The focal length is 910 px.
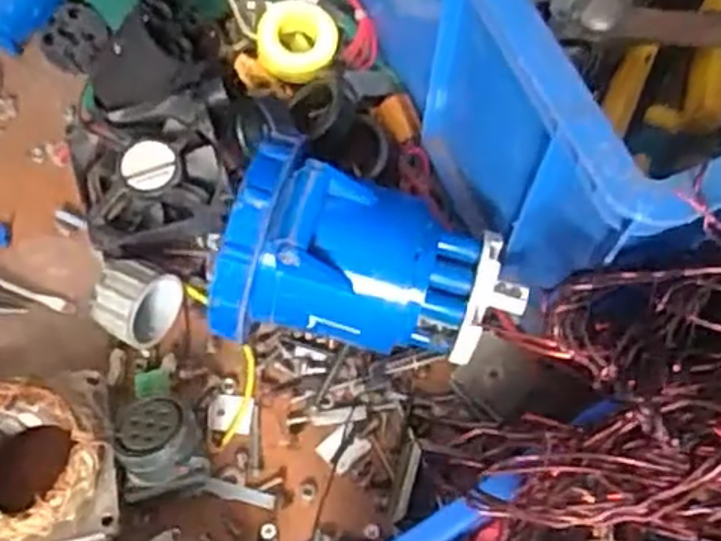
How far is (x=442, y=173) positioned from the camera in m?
0.515

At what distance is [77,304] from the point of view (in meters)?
0.502

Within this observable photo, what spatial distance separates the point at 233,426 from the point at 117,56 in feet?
0.698

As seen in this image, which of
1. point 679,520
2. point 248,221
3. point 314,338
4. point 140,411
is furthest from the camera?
point 314,338

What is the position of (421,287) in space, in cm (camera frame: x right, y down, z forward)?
(2.9, 0.8, 43.1)

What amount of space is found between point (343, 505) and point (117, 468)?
114mm

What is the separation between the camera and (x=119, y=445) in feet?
1.403

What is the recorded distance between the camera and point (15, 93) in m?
0.550

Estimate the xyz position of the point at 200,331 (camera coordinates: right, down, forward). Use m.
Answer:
(-0.087, 0.033, 0.494)

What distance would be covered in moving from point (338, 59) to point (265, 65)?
1.75 inches

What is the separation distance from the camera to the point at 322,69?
53.1 cm

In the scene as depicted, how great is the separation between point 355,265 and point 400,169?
0.355 feet

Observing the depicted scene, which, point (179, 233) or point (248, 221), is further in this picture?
point (179, 233)

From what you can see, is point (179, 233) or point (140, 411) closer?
point (140, 411)

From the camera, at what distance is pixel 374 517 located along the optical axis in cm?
45.8

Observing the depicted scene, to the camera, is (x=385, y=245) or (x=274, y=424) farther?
(x=274, y=424)

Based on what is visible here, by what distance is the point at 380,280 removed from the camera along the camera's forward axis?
1.404ft

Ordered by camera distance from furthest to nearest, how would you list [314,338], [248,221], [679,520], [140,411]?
1. [314,338]
2. [140,411]
3. [248,221]
4. [679,520]

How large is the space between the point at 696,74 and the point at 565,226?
0.121m

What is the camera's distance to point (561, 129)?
0.340 m

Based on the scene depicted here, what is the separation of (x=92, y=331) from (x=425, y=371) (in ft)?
0.600

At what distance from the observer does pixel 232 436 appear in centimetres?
47.5

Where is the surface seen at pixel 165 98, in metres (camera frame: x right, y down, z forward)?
(-0.110, -0.097, 0.513)
